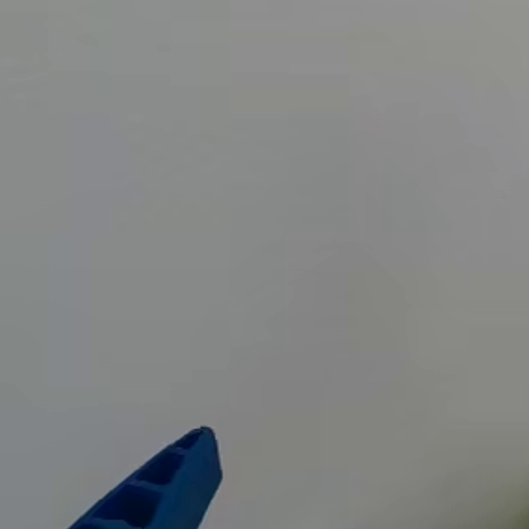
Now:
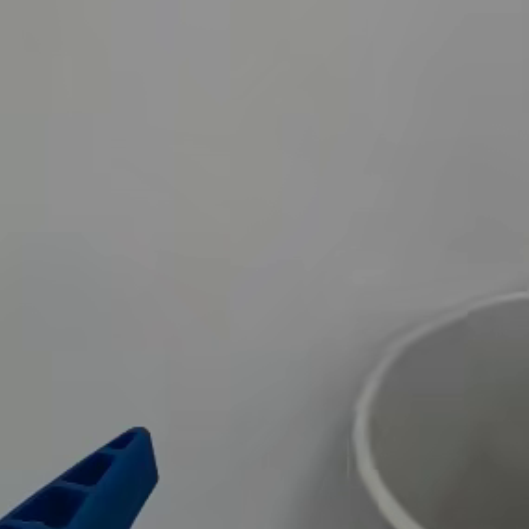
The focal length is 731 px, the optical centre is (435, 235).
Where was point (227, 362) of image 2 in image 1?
out of view
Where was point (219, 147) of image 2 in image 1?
out of view
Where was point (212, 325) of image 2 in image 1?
out of view
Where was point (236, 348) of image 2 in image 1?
out of view
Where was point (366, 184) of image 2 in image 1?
out of view
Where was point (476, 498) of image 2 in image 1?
out of view
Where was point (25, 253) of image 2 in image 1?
out of view
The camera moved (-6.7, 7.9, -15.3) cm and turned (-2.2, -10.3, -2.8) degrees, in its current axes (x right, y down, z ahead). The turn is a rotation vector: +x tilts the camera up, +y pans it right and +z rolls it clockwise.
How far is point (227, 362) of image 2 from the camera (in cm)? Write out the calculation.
In image 1: out of view, so can't triangulate
Depth ≈ 34.4 cm
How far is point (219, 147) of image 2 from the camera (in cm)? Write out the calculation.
In image 1: out of view, so can't triangulate
Depth ≈ 30.8 cm
